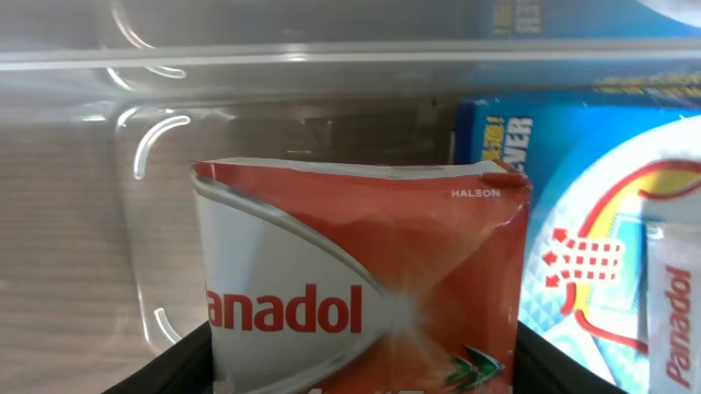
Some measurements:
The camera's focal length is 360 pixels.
estimated depth of pixel (231, 309) (centimeters): 6.5
pixel (60, 239) depth estimate (centimeters): 14.1
foreground pick, pixel (295, 377) vs pixel (268, 85): pixel (295, 377)
est. distance pixel (295, 377) to pixel (268, 85) (centimeters): 9.4
